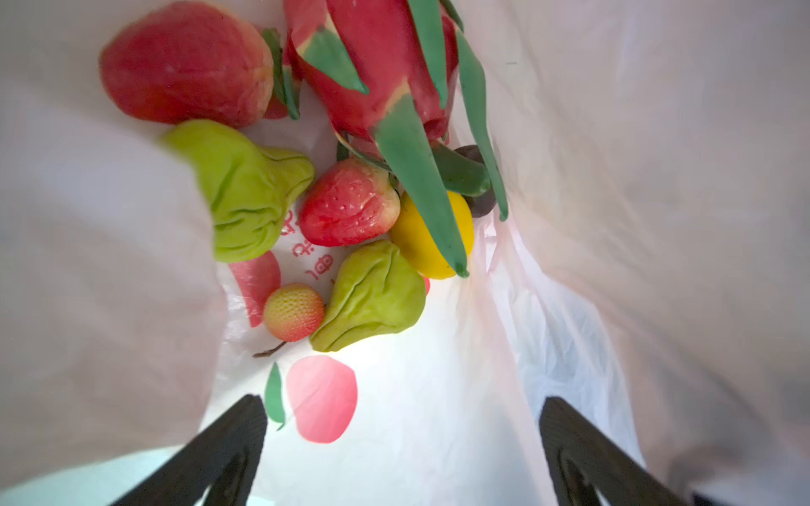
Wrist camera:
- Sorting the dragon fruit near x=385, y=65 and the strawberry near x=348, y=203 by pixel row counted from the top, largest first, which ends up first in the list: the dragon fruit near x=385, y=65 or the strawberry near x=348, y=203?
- the strawberry
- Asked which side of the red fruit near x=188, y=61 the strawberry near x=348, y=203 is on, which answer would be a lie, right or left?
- left
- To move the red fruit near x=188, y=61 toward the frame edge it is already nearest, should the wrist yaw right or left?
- right
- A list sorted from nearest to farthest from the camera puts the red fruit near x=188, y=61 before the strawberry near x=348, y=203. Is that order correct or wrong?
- correct
